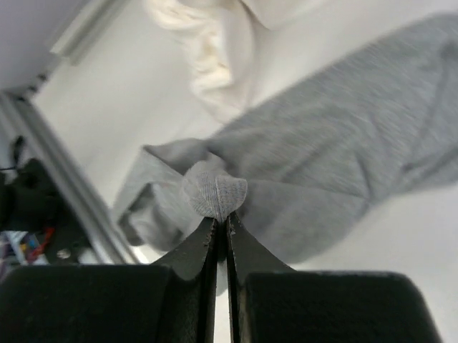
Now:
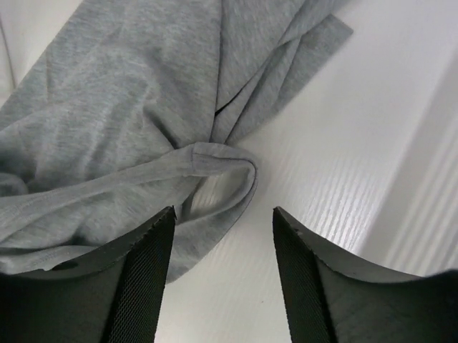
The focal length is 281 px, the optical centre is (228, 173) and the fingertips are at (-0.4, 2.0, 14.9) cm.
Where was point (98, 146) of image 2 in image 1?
[302, 162]
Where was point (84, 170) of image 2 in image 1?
[282, 174]
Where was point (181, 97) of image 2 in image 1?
[383, 148]
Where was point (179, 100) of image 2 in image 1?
[382, 150]
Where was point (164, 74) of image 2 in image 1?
[375, 130]
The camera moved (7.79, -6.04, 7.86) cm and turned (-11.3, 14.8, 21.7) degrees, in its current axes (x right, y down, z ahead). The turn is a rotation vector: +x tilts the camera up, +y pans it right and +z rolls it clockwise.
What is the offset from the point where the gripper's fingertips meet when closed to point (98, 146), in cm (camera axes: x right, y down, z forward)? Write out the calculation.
In image 1: (302, 162)
Lens distortion: small
With the camera's turn undone = (302, 162) rotated by (11.3, -14.8, -21.7) degrees = (211, 94)
Disparity in x = 211 - 98 = 113 px
Pixels from centre = 211 - 228 = -17 px
Depth = (focal length · move right - pixels from centre · move ahead) / disparity = (281 · 7.79 - (-17) · 7.86) / 113 = (2188.99 - (-133.62)) / 113 = 2322.61 / 113 = 20.6 cm
Right of the camera = (x - centre x) · depth / focal length = (98 - 228) · 20.6 / 281 = -9.5 cm
Down from the camera = (y - centre y) · depth / focal length = (146 - 173) · 20.6 / 281 = -2.0 cm
From the fingertips = (right, down, depth) - fingertips = (-9.5, -2.0, 20.6) - (-0.4, 2.0, 14.9) = (-9.1, -4.0, 5.7) cm
Would closing now pinch that exact spot? no
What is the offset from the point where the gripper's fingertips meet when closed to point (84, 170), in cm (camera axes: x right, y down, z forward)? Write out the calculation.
In image 1: (282, 174)
Lens distortion: small
With the camera's turn undone = (282, 174) rotated by (11.3, -14.8, -21.7) degrees = (197, 113)
Disparity in x = 197 - 84 = 113 px
Pixels from centre = 197 - 228 = -31 px
Depth = (focal length · move right - pixels from centre · move ahead) / disparity = (281 · 7.79 - (-31) · 7.86) / 113 = (2188.99 - (-243.66)) / 113 = 2432.65 / 113 = 21.5 cm
Right of the camera ≈ -11.2 cm
Down from the camera ≈ -0.3 cm
From the fingertips = (right, down, depth) - fingertips = (-11.2, -0.3, 21.5) - (-0.4, 2.0, 14.9) = (-10.8, -2.3, 6.6) cm
Would closing now pinch that exact spot? no
